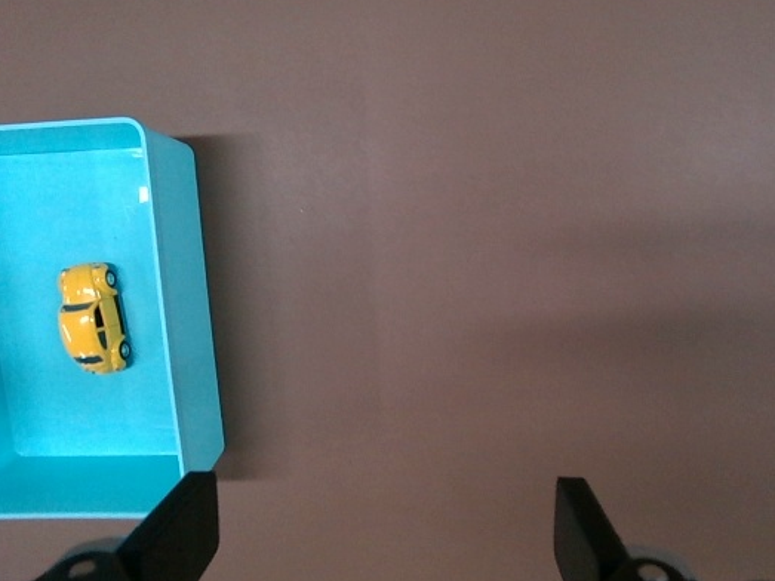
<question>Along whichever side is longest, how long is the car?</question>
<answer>10.1 cm</answer>
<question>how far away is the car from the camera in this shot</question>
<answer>51.9 cm</answer>
